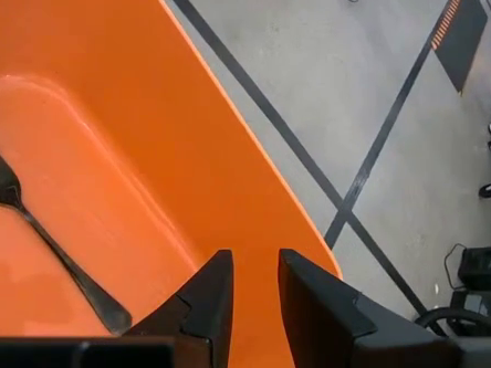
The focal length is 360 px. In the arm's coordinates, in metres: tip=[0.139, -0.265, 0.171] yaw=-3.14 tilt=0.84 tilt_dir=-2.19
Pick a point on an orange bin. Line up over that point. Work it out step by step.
Orange bin: pixel (79, 79)
Going straight down, the gripper lands at: (101, 287)
Gap right in the picture ≈ -0.038 m
Gap up in the picture ≈ 0.136 m
Picture right, in the arm's axes = (cos(yaw), sin(yaw)) = (cos(-3.14), sin(-3.14)) = (-1.000, -0.002)
Picture up, in the arm's axes = (-sin(yaw), cos(yaw)) = (0.002, -1.000)
Move = gap right × picture right + gap up × picture up = -0.038 × (-1.000, -0.002) + 0.136 × (0.002, -1.000) = (0.038, -0.136) m
Goal = tip + move = (0.139, -0.265) + (0.038, -0.136) = (0.177, -0.401) m
Distance to move = √(0.038² + (-0.136)²) = 0.141 m
Already lined up (within 0.02 m)? 0.141 ≥ 0.02, so no
